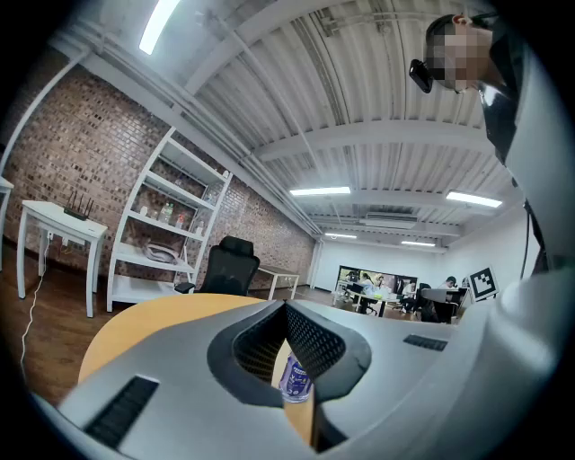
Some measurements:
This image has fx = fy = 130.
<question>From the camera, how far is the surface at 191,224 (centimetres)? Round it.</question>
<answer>Somewhere near 182 centimetres.</answer>
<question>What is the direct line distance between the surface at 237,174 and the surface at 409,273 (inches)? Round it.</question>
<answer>Estimated: 249 inches.</answer>
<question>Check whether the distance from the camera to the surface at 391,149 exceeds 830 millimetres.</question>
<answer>yes</answer>
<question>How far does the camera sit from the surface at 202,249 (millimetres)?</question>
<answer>Approximately 1466 millimetres.</answer>
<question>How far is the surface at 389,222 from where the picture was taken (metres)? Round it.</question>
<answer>Approximately 3.02 metres.</answer>
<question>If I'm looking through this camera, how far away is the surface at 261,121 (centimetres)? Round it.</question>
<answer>The depth is 175 centimetres.</answer>
